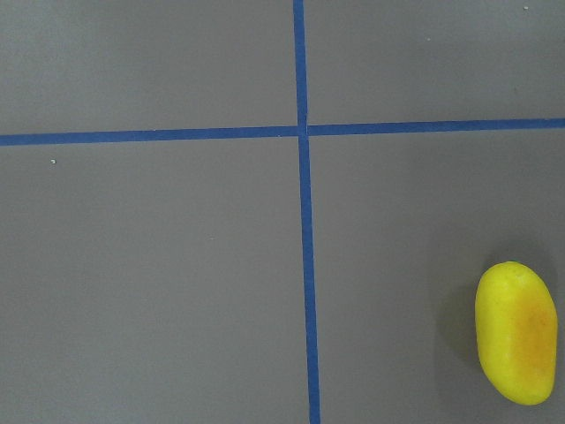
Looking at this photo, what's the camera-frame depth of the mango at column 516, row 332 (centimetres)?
The mango at column 516, row 332 sits about 35.0 centimeters away.
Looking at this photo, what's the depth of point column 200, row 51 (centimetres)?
Point column 200, row 51 sits about 39.2 centimeters away.
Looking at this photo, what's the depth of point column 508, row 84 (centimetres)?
Point column 508, row 84 sits about 40.4 centimeters away.
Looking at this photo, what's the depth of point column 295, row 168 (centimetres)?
Point column 295, row 168 sits about 39.2 centimeters away.
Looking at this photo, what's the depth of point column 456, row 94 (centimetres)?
Point column 456, row 94 sits about 40.1 centimeters away.
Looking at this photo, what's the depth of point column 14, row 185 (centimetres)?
Point column 14, row 185 sits about 38.1 centimeters away.
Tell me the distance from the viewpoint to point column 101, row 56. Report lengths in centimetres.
It's roughly 38.8 centimeters from the lens.
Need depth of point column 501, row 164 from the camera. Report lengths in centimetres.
Close to 40.2 centimeters.
